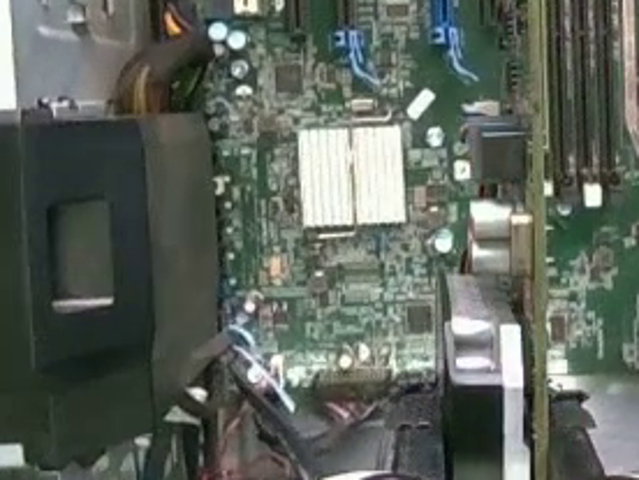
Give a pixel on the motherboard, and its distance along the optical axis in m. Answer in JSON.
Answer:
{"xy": [346, 45], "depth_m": 0.372}

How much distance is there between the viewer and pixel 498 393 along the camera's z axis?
0.13 meters

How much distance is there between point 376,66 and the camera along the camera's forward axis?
1.255ft

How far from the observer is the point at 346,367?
15.84 inches

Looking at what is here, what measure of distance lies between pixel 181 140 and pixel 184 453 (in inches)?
5.21

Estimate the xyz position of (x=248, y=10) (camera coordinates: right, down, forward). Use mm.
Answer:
(-28, -93, 370)

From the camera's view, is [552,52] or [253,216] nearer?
[552,52]

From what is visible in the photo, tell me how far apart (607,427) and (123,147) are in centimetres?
26.0

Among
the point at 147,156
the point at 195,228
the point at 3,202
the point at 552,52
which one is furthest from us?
the point at 552,52

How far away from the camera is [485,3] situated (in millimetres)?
367

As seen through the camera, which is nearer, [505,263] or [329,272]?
[505,263]

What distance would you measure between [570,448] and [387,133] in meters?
0.27

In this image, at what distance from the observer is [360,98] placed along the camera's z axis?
1.264ft

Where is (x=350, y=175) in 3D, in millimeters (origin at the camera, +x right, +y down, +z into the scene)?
(14, -28, 385)

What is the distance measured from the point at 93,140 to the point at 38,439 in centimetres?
8.5

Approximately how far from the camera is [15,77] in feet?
0.83

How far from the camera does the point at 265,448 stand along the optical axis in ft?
1.33

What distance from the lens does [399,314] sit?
400 mm
